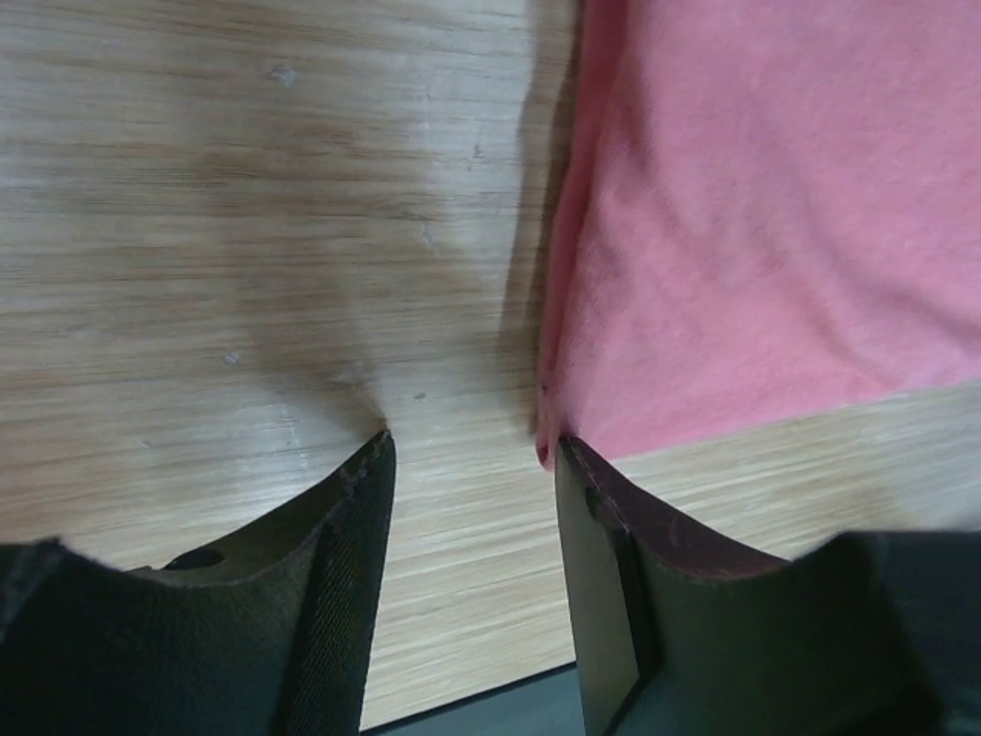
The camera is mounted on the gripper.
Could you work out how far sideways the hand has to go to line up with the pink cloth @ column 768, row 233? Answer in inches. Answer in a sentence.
The lateral shift required before the jaws line up with the pink cloth is 2.7 inches right.
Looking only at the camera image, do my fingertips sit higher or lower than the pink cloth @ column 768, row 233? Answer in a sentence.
In the camera image, the fingertips appear lower than the pink cloth @ column 768, row 233.
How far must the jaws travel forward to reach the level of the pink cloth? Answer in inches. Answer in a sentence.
Counting only the direction the gripper points, the pink cloth is ahead of the jaw tips by 1.3 inches.
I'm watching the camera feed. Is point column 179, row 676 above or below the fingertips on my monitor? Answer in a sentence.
In the picture, point column 179, row 676 is below the fingertips.
